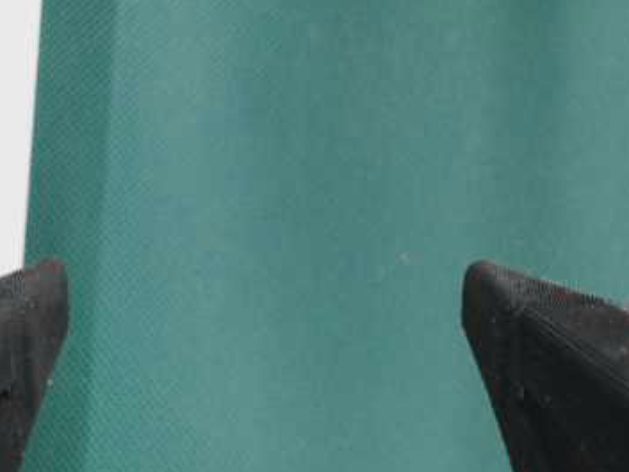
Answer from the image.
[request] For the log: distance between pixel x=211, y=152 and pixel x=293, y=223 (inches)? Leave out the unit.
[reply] 0.9
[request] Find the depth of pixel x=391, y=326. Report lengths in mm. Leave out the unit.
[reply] 249
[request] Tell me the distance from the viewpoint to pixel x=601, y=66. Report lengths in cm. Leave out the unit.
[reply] 26.1
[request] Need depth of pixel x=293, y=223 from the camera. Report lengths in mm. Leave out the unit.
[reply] 248
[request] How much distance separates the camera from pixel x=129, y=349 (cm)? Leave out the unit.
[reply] 24.0
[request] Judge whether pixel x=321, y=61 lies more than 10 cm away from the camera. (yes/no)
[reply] Yes
